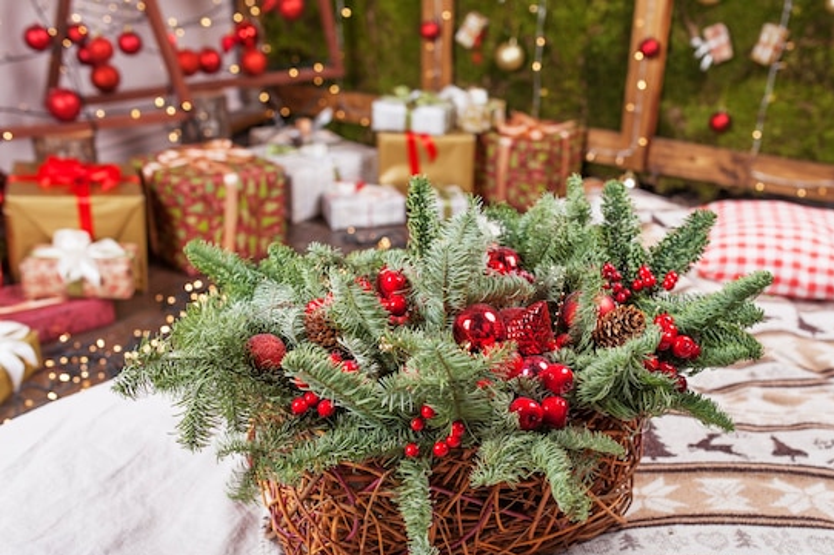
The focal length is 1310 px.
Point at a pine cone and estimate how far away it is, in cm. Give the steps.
Pixel: (619, 326)
Opposite edges: (593, 338), (643, 312)
Size in the image = sqrt((643 - 593)^2 + (338 - 312)^2) = 56 px
Actual size ≈ 5.7 cm
Depth = focal length * actual size / size in the image = 1310 * 5.7 / 56 = 133.3 cm
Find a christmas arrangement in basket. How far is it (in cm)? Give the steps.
Pixel: (447, 380)
Opposite edges: (179, 431), (760, 315)
Size in the image = sqrt((760 - 179)^2 + (431 - 315)^2) = 592 px
Actual size ≈ 57.5 cm
Depth = focal length * actual size / size in the image = 1310 * 57.5 / 592 = 127.2 cm
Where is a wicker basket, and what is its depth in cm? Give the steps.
Pixel: (465, 518)
Opposite edges: (277, 537), (631, 491)
Size in the image = sqrt((631 - 277)^2 + (537 - 491)^2) = 357 px
Actual size ≈ 35.5 cm
Depth = focal length * actual size / size in the image = 1310 * 35.5 / 357 = 130.3 cm
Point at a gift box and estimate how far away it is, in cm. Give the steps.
Pixel: (214, 200)
Opposite edges: (150, 197), (285, 205)
Size in the image = sqrt((285 - 150)^2 + (205 - 197)^2) = 135 px
Actual size ≈ 26.6 cm
Depth = focal length * actual size / size in the image = 1310 * 26.6 / 135 = 258.1 cm
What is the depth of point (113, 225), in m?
2.38
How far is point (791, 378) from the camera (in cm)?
176.1
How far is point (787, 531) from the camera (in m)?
1.45
